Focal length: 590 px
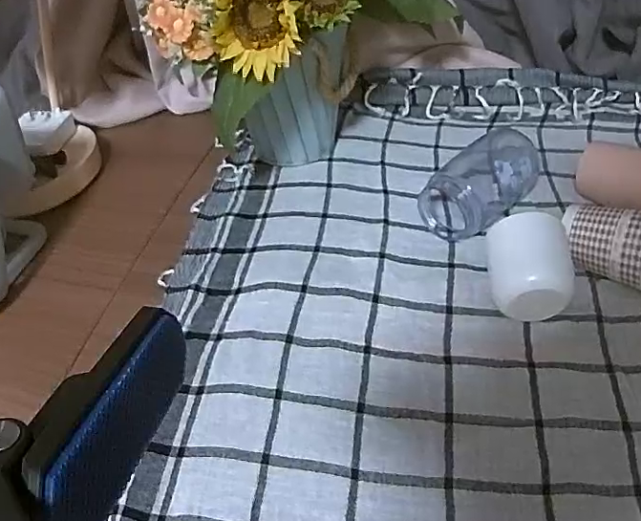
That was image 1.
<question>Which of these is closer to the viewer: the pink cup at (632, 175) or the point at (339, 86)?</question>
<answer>pink cup at (632, 175)</answer>
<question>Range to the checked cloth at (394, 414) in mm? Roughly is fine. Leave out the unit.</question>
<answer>390</answer>
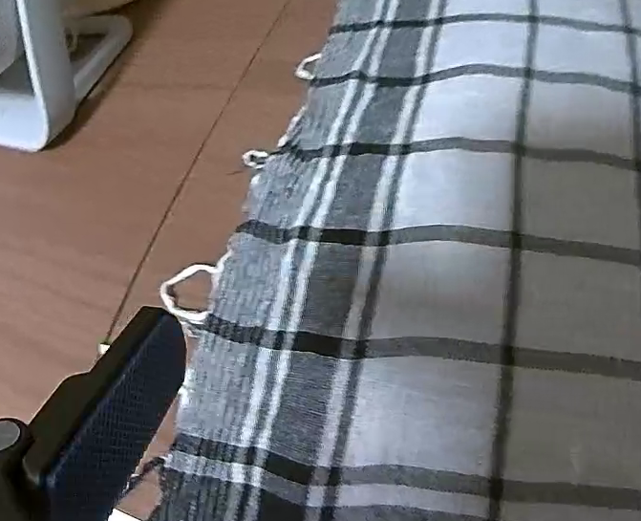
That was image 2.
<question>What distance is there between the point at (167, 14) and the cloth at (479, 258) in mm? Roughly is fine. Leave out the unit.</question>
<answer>329</answer>
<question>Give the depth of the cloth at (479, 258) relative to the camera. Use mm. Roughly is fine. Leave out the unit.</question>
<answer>246</answer>
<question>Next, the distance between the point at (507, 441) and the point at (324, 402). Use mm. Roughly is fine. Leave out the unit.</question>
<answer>72</answer>
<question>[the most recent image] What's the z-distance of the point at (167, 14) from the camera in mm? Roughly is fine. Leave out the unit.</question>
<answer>430</answer>
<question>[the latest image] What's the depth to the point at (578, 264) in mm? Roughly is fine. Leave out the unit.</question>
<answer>231</answer>
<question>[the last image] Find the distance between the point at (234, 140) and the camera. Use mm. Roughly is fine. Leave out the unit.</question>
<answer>329</answer>
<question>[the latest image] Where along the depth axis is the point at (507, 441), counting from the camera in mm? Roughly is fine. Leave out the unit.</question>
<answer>204</answer>
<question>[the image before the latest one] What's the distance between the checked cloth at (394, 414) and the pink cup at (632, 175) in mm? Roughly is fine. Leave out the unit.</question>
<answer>302</answer>
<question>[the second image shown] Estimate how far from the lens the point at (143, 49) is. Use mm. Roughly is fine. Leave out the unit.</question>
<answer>408</answer>
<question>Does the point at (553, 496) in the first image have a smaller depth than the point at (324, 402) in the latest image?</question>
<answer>no</answer>
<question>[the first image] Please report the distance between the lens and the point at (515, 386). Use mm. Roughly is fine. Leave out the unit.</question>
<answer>390</answer>
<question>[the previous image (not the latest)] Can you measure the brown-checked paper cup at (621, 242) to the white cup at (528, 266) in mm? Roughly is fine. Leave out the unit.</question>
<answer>84</answer>
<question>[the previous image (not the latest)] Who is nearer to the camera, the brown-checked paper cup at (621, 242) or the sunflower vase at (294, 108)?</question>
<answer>brown-checked paper cup</answer>
